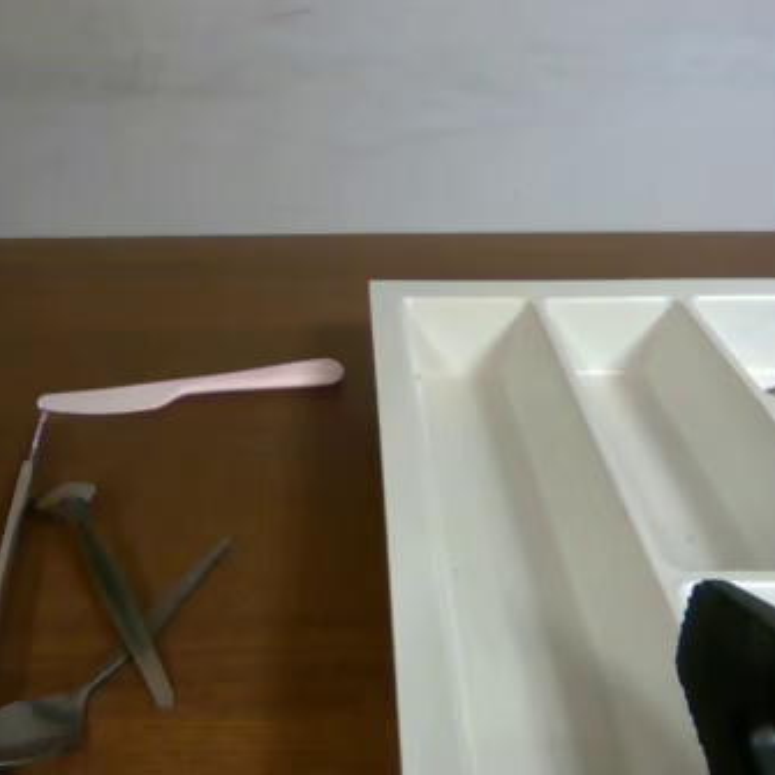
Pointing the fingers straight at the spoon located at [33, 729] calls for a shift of 104 mm left and 157 mm down.
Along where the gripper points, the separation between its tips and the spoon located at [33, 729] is 105 mm.
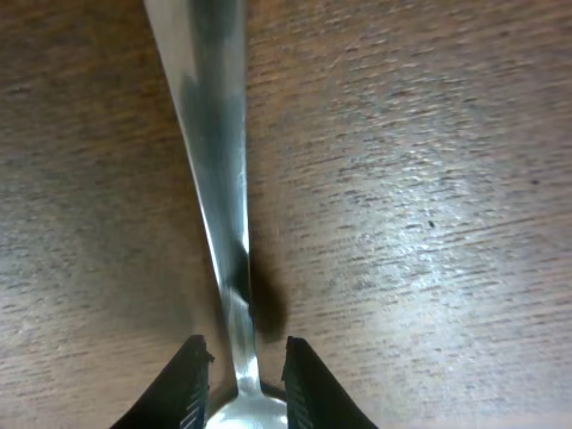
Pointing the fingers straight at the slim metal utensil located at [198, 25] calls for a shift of 7 mm left and 73 mm up.
